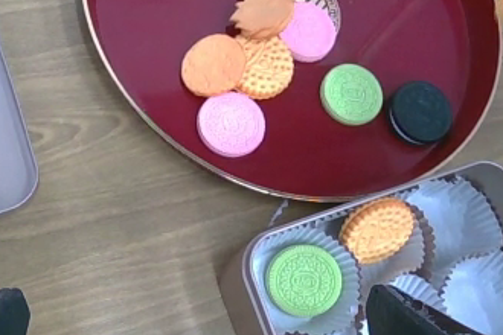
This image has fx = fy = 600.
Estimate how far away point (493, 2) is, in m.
0.43
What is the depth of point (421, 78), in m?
0.43
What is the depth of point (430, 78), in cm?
42.9
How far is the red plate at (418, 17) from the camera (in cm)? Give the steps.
Actual span ≈ 29.1 cm
Opposite edges: (92, 31), (499, 31)
Span in pixels = 499 − 92 = 407 px
Distance from the camera = focal length × actual span / span in pixels = 600 × 29.1 / 407 = 42.9 cm
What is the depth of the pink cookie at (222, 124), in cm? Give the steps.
Actual span ≈ 4.4 cm
Opposite edges: (197, 124), (264, 124)
Span in pixels = 264 − 197 = 67 px
Distance from the camera = focal length × actual span / span in pixels = 600 × 4.4 / 67 = 39.4 cm
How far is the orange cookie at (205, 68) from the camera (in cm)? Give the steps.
Actual span ≈ 4.3 cm
Opposite edges: (183, 80), (243, 50)
Span in pixels = √((243 − 183)² + (80 − 50)²) = 67 px
Distance from the camera = focal length × actual span / span in pixels = 600 × 4.3 / 67 = 38.5 cm
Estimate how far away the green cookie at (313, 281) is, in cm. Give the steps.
Actual span ≈ 4.5 cm
Opposite edges: (267, 281), (342, 281)
Span in pixels = 342 − 267 = 75 px
Distance from the camera = focal length × actual span / span in pixels = 600 × 4.5 / 75 = 36.0 cm
